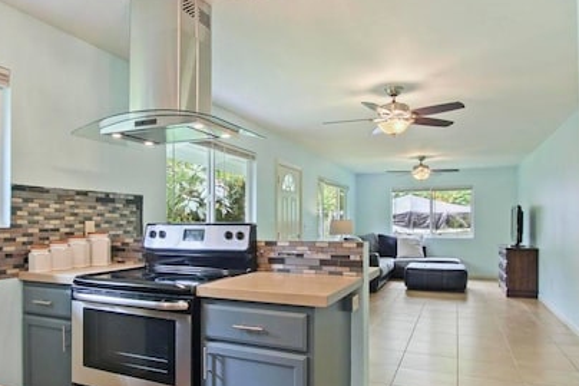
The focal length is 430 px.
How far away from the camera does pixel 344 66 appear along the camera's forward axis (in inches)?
137

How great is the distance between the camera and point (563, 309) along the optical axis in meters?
5.37

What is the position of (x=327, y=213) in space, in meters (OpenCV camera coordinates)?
(0.74, 0.42, 8.71)

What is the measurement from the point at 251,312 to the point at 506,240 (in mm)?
9302

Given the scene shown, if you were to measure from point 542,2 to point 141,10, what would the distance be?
7.26ft

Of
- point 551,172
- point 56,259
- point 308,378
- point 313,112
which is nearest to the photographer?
point 308,378

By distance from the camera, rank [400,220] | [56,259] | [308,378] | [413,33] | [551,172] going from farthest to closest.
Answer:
[400,220], [551,172], [413,33], [56,259], [308,378]

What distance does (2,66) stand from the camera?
2.33m

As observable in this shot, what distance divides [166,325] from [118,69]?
2145 mm

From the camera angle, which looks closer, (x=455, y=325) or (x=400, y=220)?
(x=455, y=325)

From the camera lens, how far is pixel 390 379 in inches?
127

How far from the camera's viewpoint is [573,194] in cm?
498

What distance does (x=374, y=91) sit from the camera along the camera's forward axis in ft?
13.6

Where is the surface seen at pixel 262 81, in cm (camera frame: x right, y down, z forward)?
(-24, -97, 380)

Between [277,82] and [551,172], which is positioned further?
[551,172]

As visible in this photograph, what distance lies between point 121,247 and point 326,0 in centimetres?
198

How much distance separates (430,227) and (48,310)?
9.24 m

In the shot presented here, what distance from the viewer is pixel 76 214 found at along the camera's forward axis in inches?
107

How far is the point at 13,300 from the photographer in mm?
2269

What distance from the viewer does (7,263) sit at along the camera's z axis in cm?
227

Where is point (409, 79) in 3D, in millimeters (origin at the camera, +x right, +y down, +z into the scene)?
(1016, -967, 3852)

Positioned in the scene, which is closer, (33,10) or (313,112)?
(33,10)

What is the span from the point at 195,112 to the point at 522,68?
272 centimetres
